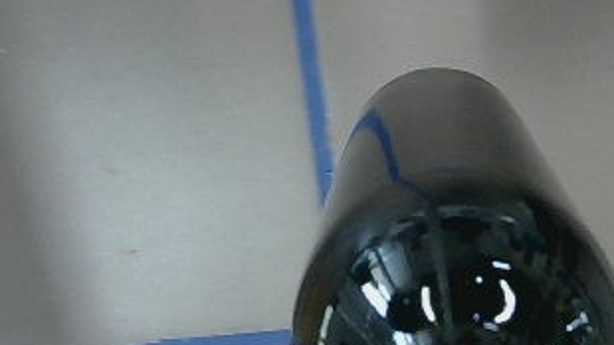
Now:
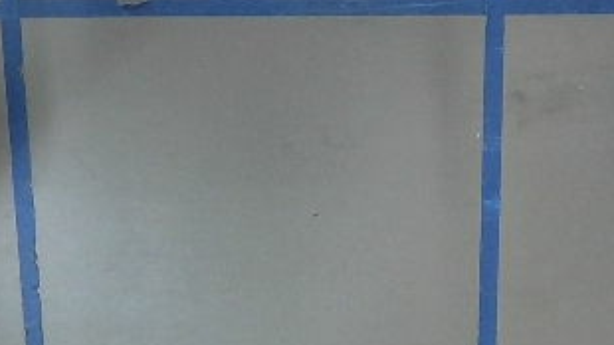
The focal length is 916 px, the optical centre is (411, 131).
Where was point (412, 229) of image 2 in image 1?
out of view
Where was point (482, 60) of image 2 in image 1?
out of view
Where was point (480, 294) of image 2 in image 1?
out of view
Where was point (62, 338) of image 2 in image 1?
hidden
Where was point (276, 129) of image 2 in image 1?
out of view
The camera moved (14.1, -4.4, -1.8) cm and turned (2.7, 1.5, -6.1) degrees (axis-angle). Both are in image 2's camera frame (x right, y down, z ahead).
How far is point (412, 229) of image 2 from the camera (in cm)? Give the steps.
In image 1: out of view, so can't triangulate
Estimated depth ≈ 48.4 cm
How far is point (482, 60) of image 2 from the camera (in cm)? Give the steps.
In image 1: out of view, so can't triangulate
Estimated depth ≈ 46.7 cm
